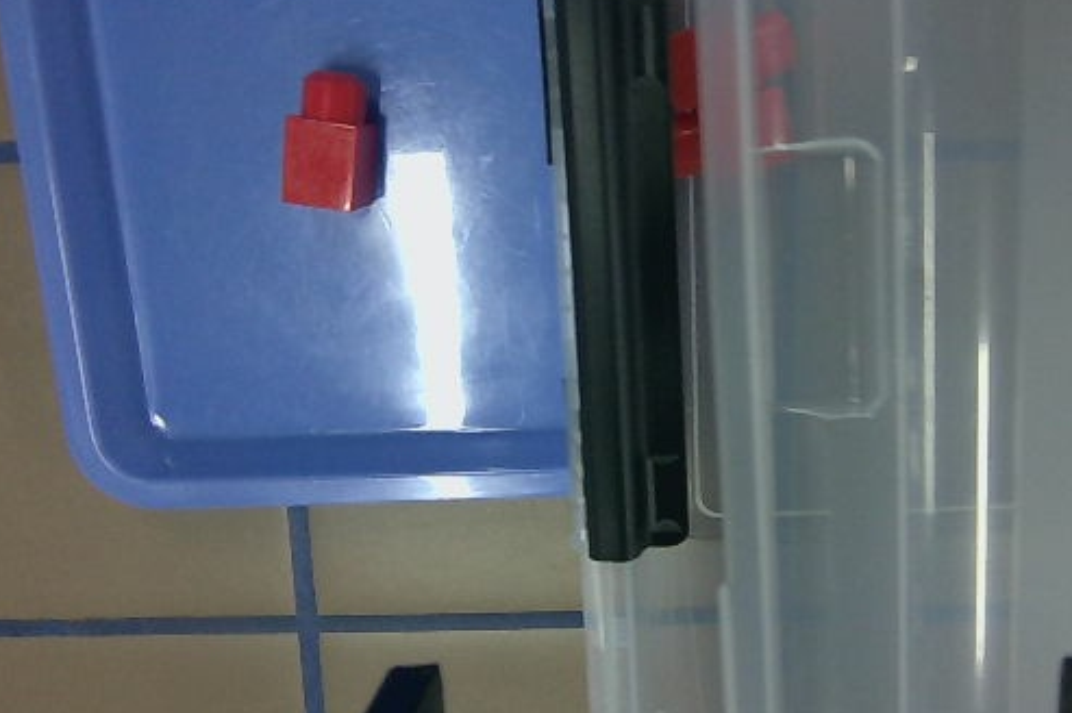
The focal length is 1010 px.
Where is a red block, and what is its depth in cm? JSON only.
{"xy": [329, 142], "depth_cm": 43.1}
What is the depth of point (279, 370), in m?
0.483
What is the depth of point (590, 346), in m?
0.303
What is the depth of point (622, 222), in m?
0.296
